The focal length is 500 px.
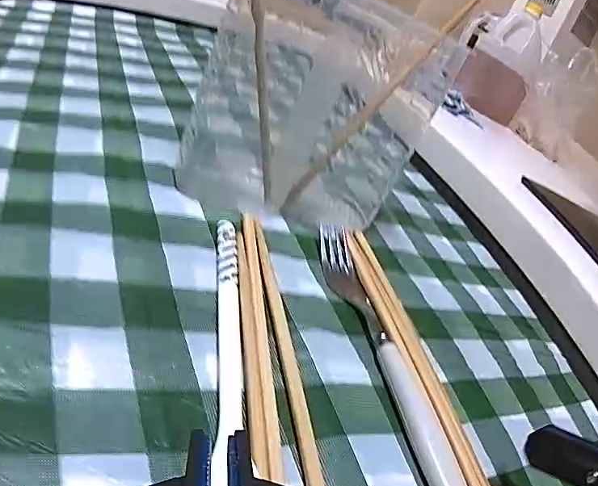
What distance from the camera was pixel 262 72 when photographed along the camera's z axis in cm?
26.6

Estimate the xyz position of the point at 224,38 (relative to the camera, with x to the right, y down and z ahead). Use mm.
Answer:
(-37, -115, 258)

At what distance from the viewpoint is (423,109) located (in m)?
0.311

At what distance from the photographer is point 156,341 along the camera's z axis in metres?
0.198

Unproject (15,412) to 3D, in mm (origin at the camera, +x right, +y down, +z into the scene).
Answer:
(-96, 56, 142)

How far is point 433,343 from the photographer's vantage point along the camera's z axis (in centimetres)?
28.7

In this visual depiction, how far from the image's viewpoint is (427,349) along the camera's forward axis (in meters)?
0.281

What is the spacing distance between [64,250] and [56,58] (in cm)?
29.6

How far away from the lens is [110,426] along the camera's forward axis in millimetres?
156

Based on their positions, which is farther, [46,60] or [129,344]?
[46,60]

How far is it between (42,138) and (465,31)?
86.3cm

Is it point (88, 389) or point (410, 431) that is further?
point (410, 431)

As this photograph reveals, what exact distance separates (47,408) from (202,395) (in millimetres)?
61

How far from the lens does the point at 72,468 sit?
137mm

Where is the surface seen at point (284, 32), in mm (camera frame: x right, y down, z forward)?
(-4, -114, 253)

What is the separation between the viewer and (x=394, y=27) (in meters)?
0.264

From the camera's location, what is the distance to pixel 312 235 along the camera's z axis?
1.074 feet

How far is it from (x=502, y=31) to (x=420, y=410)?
0.838 m

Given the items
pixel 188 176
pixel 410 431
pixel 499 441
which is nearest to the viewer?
pixel 410 431

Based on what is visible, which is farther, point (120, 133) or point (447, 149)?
point (447, 149)

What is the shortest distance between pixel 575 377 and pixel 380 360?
0.214m

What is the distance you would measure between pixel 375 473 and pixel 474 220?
34.1 cm

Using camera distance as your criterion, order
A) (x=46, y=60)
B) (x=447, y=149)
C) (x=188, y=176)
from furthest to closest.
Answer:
1. (x=447, y=149)
2. (x=46, y=60)
3. (x=188, y=176)
